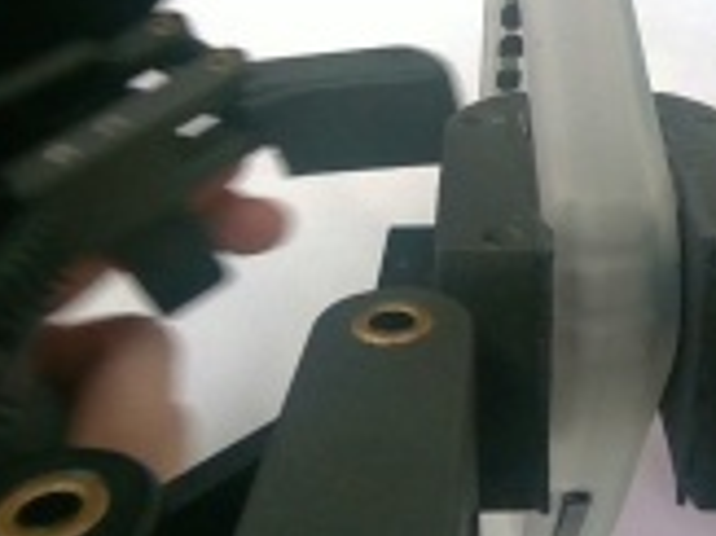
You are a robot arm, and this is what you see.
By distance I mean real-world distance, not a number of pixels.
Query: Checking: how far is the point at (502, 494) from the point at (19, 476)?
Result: About 1.6 inches
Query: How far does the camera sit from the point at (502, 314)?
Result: About 3.2 inches
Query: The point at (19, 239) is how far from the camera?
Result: About 7.2 inches
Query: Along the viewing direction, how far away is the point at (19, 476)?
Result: About 2.7 inches
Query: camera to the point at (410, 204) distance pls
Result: About 12.8 inches
